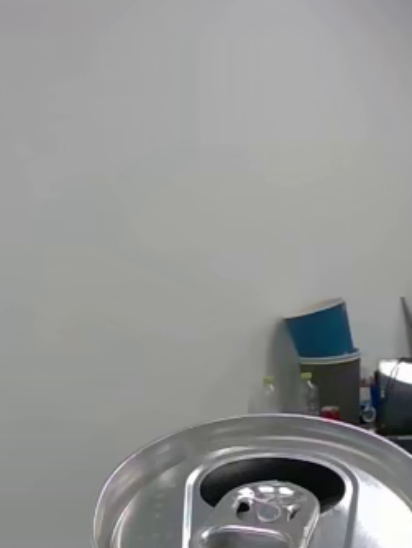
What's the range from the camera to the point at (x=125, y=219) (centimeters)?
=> 163.7
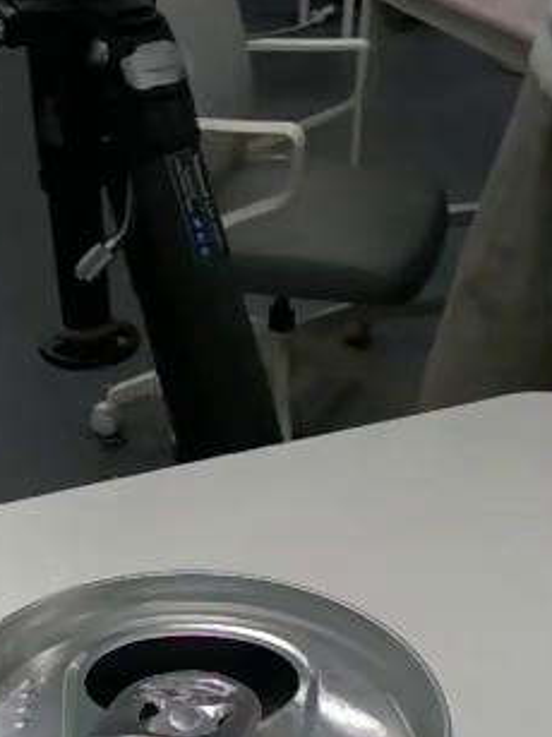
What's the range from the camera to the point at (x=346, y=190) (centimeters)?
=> 174.6
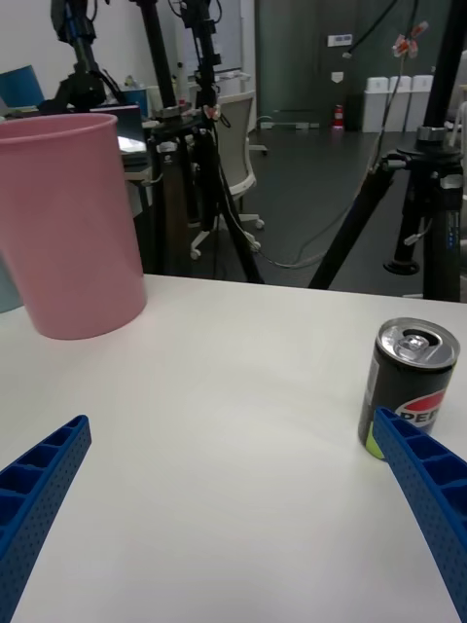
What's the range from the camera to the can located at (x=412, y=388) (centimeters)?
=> 24.8
